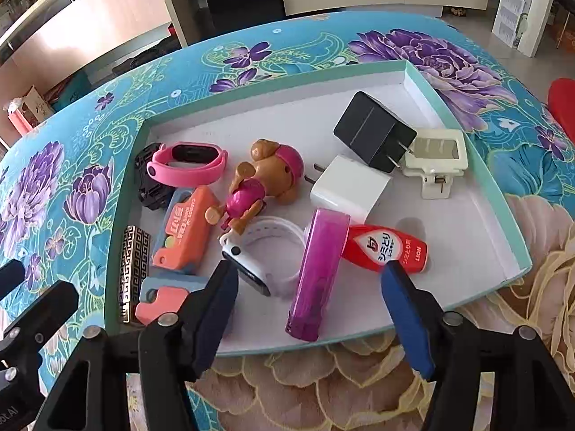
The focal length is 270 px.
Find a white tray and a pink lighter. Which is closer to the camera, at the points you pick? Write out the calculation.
White tray: at (474, 259), depth: about 16.5 cm
Pink lighter: at (330, 225), depth: about 14.2 cm
Depths: 14.2 < 16.5
Answer: pink lighter
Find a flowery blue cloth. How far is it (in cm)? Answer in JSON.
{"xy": [325, 405], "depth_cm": 13.0}
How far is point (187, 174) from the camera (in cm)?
19.1
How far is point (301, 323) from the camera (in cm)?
14.6
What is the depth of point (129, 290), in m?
0.161
